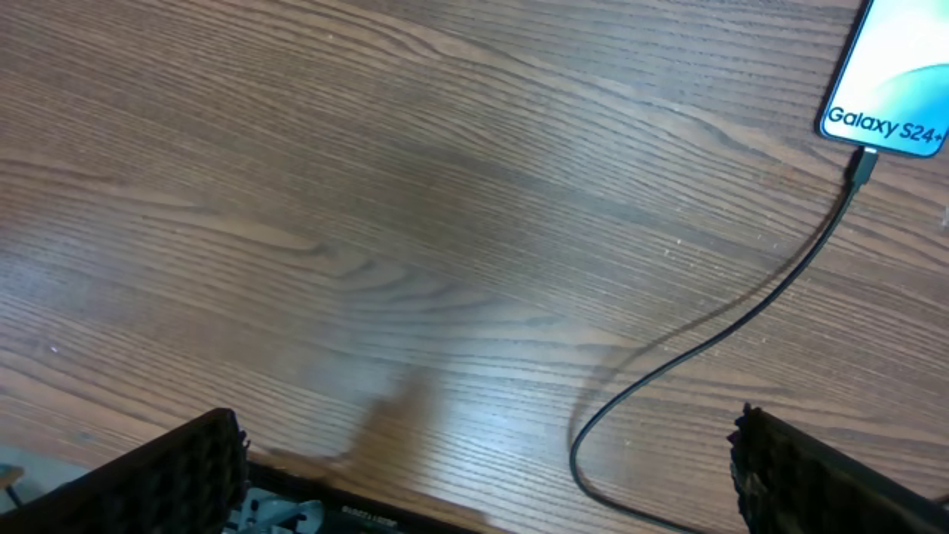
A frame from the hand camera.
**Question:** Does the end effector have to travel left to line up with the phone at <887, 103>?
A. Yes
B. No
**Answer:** B

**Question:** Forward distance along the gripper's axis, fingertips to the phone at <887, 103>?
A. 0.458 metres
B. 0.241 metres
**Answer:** B

